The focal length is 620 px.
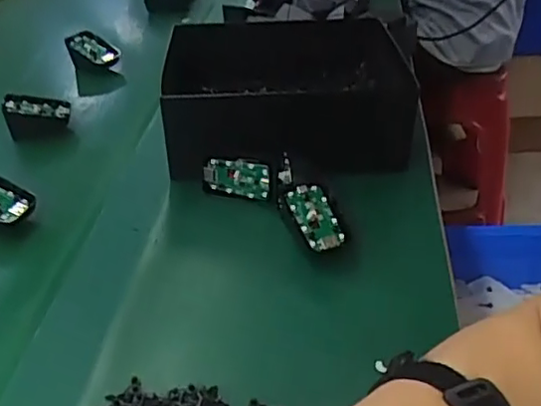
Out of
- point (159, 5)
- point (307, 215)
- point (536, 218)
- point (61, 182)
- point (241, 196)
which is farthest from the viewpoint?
point (536, 218)

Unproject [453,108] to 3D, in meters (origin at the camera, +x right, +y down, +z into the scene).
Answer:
(0.381, -0.195, 1.285)

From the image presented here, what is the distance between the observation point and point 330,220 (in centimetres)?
49.5

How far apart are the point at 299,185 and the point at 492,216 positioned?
108.9cm

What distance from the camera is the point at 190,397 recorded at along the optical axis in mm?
380

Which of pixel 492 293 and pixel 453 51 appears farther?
pixel 453 51

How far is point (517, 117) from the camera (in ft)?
5.458

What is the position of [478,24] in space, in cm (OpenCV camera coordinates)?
(36.3, -31.1, 108.0)

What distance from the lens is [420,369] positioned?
0.308 meters

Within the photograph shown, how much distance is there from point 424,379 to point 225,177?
0.294 metres

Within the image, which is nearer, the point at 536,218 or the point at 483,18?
the point at 483,18

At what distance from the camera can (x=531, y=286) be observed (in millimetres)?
797

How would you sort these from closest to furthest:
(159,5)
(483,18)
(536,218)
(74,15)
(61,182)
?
(61,182) → (159,5) → (483,18) → (74,15) → (536,218)

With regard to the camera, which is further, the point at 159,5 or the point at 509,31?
the point at 509,31

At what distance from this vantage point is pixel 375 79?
68.8cm

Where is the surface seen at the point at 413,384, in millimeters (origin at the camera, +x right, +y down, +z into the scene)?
(68, 87, 293)

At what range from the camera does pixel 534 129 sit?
1.702 m

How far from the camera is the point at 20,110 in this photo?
2.143 feet

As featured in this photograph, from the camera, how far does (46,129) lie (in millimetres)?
667

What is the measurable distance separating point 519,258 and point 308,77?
0.359 meters

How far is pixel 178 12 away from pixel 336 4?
24.3cm

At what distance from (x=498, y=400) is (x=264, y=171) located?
29.2 cm

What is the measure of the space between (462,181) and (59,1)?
1.094 m
